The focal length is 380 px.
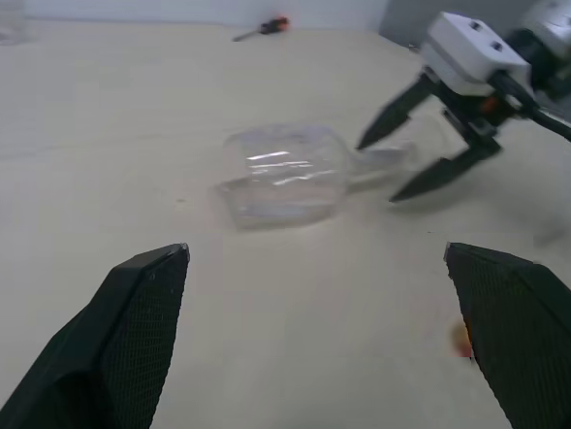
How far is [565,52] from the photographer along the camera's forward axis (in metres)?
0.26

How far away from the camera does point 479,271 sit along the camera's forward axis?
0.09 metres

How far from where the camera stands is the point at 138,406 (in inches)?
2.70

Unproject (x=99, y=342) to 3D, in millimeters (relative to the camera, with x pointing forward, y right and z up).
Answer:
(59, -29, -20)

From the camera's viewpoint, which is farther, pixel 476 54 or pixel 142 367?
pixel 476 54

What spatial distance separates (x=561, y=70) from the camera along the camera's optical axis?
0.26 meters

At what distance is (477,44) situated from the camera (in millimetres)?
231

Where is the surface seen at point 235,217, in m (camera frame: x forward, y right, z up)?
(0.302, -0.039, -0.003)

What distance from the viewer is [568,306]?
0.213 feet

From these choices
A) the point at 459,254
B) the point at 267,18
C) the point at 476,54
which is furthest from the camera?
the point at 267,18

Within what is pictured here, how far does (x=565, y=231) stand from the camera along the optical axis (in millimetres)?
367

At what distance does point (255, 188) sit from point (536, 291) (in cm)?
27.5

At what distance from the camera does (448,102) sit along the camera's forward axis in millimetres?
286

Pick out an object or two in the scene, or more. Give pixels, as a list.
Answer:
- glass (286, 174)

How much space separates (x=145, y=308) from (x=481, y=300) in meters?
0.07

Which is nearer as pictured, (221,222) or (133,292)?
(133,292)

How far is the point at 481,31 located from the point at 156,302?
26.2 cm

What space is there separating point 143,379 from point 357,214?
10.74 inches
